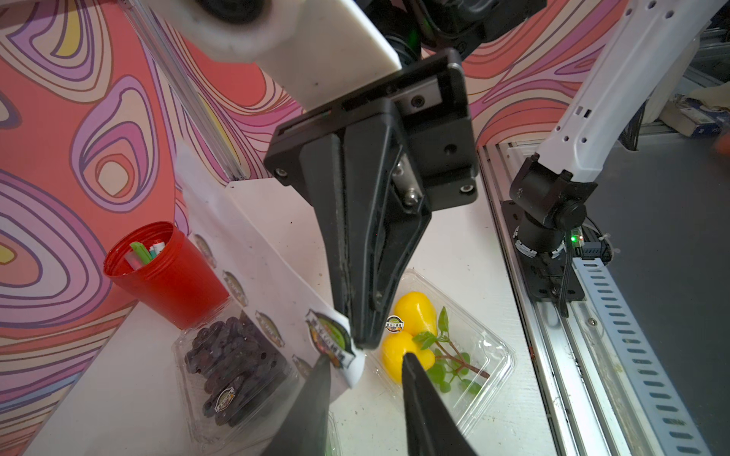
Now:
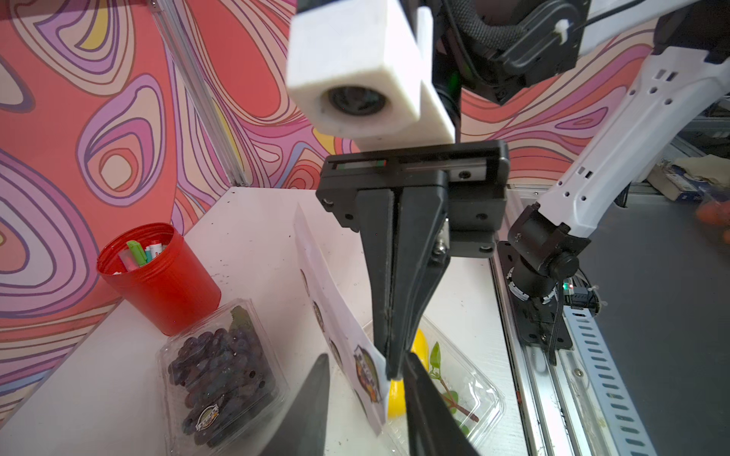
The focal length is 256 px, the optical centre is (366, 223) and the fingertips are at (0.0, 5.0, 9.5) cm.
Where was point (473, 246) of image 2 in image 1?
[451, 190]
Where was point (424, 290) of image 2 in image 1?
[400, 246]
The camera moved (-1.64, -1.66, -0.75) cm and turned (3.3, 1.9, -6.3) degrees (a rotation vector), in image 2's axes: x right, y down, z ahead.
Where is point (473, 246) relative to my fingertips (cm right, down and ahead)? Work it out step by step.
Match in image 1: (451, 190)
Lens distortion: small, but non-square pixels can throw off triangulation
Depth ≈ 15.8 cm
Right of the camera = (x - centre x) * depth / focal length = (473 - 366) * 15.8 / 256 = 6.6 cm
Down from the camera = (y - centre y) * depth / focal length = (246 - 223) * 15.8 / 256 = 1.4 cm
From the fingertips = (right, down, depth) - fingertips = (6.6, 1.4, 15.8) - (0.0, 5.0, 9.5) = (6.6, -3.6, 6.3) cm
Between the fingers? no
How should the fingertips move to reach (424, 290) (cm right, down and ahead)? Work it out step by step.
Match in image 1: (400, 246)
Lens distortion: small, but non-square pixels can throw off triangulation
Depth ≈ 14.1 cm
Right of the camera ≈ 3.2 cm
Down from the camera ≈ 3.4 cm
From the fingertips = (right, down, depth) - fingertips = (3.2, 3.4, 14.1) - (0.0, 5.0, 9.5) = (3.2, -1.6, 4.6) cm
Between the fingers? no
